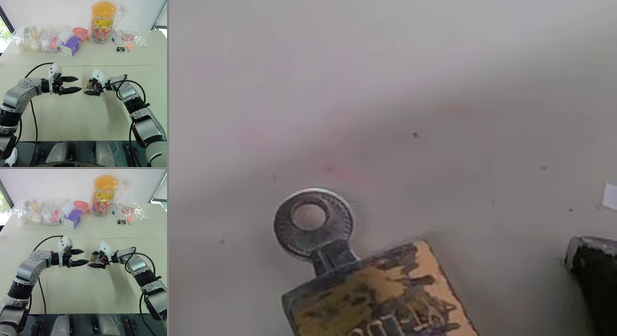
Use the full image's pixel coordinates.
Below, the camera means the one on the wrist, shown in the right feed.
At what distance from the camera does the point at (x=520, y=109) appear? A rough figure will do. 0.12 m.
Using depth, how far is the point at (x=407, y=256) from the point at (x=476, y=118)? A rough figure will do. 0.04 m.
Which is closer to where the photo was taken from, the point at (x=476, y=118) or the point at (x=407, y=256)? The point at (x=407, y=256).
Q: distance between the point at (x=425, y=231) and the point at (x=520, y=109)? A rough figure will do. 0.03 m.
